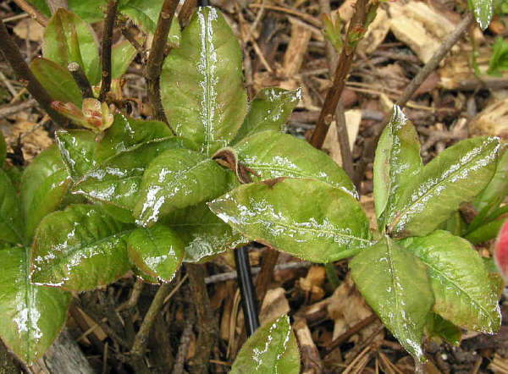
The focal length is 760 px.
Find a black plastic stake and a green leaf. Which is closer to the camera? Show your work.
Black plastic stake: at (246, 289), depth ~ 38.6 cm
Green leaf: at (297, 218), depth ~ 28.2 cm
Compare the depths: 28.2 < 38.6
Closer: green leaf
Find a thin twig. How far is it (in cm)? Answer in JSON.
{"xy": [80, 79], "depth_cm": 31.1}
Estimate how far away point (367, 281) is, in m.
0.273
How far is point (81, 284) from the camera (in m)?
0.283
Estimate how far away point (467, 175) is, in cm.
29.2
